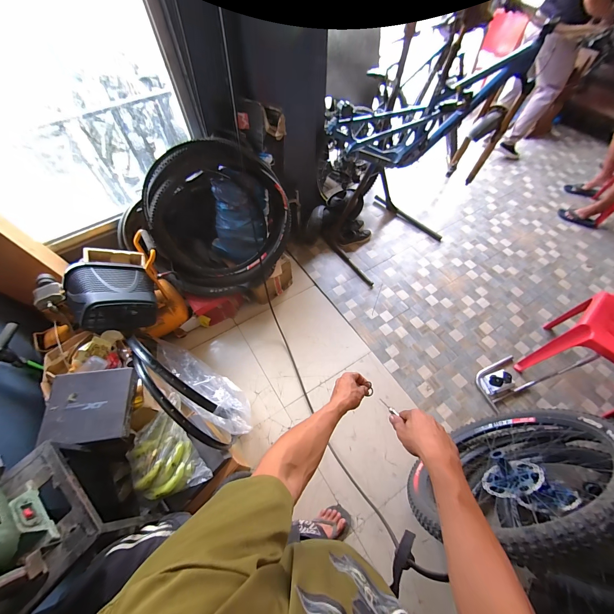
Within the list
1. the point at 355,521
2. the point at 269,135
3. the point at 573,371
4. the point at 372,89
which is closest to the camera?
the point at 355,521

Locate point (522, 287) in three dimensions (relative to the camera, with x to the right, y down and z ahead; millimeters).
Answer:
(1527, -135, 1918)

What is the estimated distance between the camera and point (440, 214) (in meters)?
2.28

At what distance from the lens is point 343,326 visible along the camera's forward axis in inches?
67.45

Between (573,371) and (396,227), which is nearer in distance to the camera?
(573,371)

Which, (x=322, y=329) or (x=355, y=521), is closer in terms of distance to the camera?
(x=355, y=521)

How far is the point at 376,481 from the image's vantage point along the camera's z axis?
4.195ft

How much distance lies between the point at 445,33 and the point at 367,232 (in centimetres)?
144.6

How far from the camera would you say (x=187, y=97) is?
1.23 meters

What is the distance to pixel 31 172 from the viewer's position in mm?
1447

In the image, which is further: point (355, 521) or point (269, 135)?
point (269, 135)

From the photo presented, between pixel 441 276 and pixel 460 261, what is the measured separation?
8.45 inches

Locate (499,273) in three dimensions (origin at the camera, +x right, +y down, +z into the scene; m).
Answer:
(1.385, -0.238, 1.952)

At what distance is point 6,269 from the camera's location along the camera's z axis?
1.18 metres

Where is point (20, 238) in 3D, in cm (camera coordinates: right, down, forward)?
(-123.7, -29.4, 116.9)

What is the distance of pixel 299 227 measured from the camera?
6.445 ft

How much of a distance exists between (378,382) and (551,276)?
5.207ft

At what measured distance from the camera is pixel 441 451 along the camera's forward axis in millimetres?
439

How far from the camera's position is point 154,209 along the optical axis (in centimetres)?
125.8

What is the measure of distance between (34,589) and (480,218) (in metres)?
2.89

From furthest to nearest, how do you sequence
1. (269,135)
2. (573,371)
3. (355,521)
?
(573,371), (269,135), (355,521)

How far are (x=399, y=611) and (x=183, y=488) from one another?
85.5cm

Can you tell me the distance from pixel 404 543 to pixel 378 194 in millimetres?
2273
